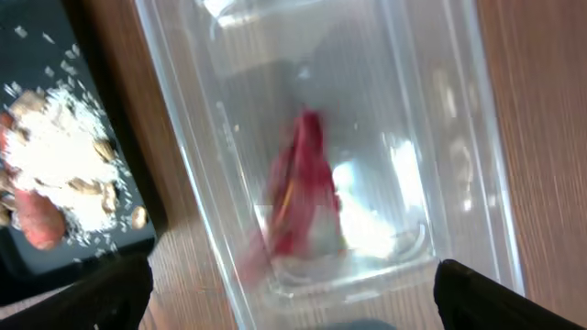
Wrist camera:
the crinkled wrapper @ x=303, y=196 ahead of fingertips along the gripper's pointing direction = 0.18 m
